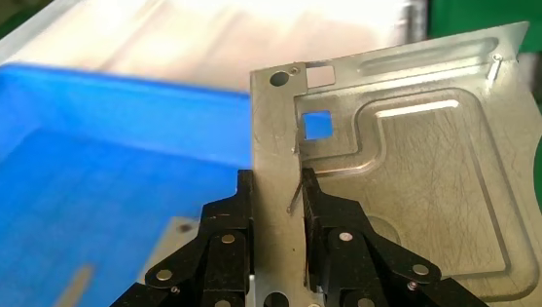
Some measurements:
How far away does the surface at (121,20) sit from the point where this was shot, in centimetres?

Maybe 61.1 cm.

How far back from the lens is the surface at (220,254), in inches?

I'd estimate 4.6 in.

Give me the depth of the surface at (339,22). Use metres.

Around 0.563 m.

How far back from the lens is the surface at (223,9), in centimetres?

Close to 60.6 cm.

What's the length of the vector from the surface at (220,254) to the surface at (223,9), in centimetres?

It comes to 54.5 cm.

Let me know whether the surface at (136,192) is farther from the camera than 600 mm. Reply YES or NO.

NO

